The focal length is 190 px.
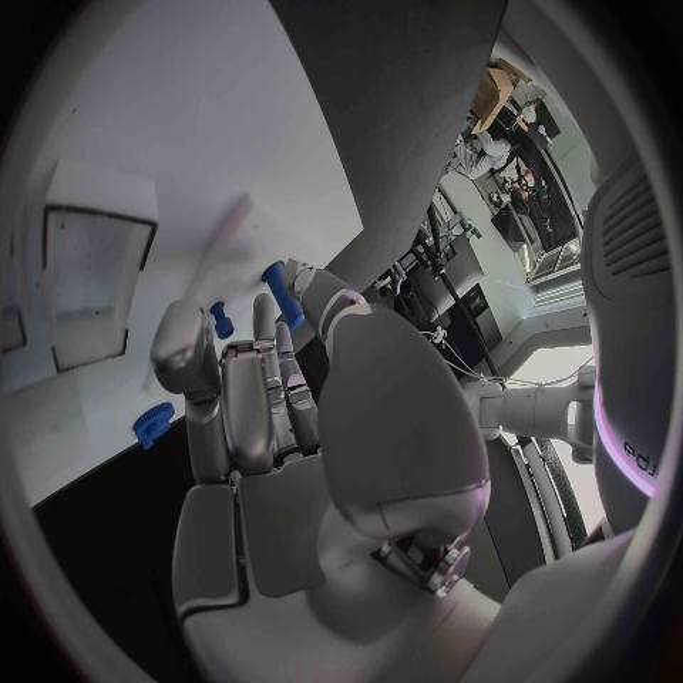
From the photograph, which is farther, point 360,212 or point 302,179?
point 360,212

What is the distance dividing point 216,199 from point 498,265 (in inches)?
149.30

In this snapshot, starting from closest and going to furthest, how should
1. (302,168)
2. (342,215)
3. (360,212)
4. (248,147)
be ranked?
(248,147), (302,168), (342,215), (360,212)

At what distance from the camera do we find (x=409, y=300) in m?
2.580

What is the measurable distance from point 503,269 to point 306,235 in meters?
3.748

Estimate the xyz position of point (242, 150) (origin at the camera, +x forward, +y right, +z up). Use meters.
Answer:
(0.060, -0.040, 0.066)

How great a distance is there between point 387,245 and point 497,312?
3605 mm

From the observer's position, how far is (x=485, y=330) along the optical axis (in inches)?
113.27

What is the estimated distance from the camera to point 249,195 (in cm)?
8.2

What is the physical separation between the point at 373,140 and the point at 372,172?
3.5 cm

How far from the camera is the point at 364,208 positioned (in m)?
0.191

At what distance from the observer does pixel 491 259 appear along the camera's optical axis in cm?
249.1

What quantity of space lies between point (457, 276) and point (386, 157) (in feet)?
5.367

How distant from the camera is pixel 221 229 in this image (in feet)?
0.277

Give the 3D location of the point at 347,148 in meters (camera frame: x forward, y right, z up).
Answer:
(0.104, 0.007, 0.104)

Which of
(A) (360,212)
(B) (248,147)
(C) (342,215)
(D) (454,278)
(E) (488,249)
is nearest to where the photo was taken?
(B) (248,147)

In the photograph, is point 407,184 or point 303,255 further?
point 407,184

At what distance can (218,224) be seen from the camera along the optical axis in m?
0.081

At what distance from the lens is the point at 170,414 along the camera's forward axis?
0.183 m

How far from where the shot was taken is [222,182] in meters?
0.066

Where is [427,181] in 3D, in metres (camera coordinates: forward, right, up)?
(0.231, 0.136, 0.192)

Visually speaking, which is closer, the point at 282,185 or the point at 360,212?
the point at 282,185
